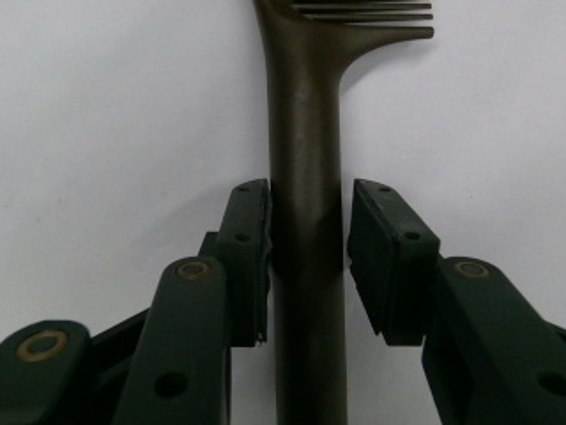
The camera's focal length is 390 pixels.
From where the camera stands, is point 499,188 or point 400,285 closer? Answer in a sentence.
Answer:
Weighing point 499,188 against point 400,285 for camera distance, the nearer is point 400,285.
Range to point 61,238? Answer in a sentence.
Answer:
The image puts point 61,238 at a depth of 11.5 cm.
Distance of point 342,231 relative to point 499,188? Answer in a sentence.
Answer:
A string stretched from point 499,188 to point 342,231 would measure 5.2 cm.
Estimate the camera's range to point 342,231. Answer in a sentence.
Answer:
In this image, the depth of point 342,231 is roughly 9.5 cm.
